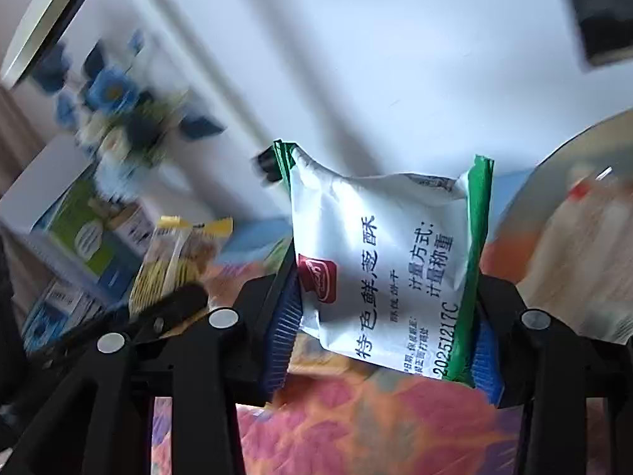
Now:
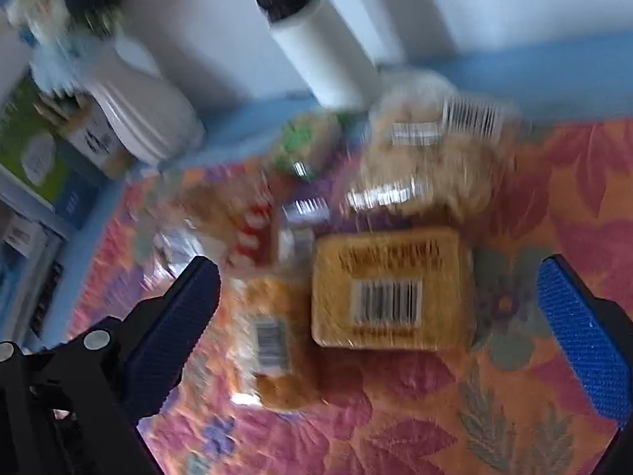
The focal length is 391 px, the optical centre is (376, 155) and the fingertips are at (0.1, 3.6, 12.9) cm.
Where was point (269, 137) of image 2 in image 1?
[266, 249]
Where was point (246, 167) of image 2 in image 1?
[250, 267]
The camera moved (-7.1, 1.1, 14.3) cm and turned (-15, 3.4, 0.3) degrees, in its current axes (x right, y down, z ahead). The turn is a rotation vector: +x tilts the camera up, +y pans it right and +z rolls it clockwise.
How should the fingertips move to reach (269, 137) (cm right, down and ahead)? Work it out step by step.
Same point in image 1: (266, 249)
Lens distortion: too large to triangulate
Depth by eye ≈ 32.4 cm
Right of the camera ≈ -9.1 cm
Down from the camera ≈ -1.5 cm
Offset = (right, down, depth) − fingertips = (-9.1, -1.5, 32.4) − (0.1, 3.6, 12.9) = (-9.2, -5.1, 19.5) cm
Between the fingers? no
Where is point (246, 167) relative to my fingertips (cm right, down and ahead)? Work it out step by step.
Same point in image 1: (250, 267)
Lens distortion: too large to triangulate
Depth by eye ≈ 31.8 cm
Right of the camera ≈ -11.0 cm
Down from the camera ≈ 1.0 cm
Offset = (right, down, depth) − fingertips = (-11.0, 1.0, 31.8) − (0.1, 3.6, 12.9) = (-11.1, -2.6, 18.9) cm
Between the fingers? no
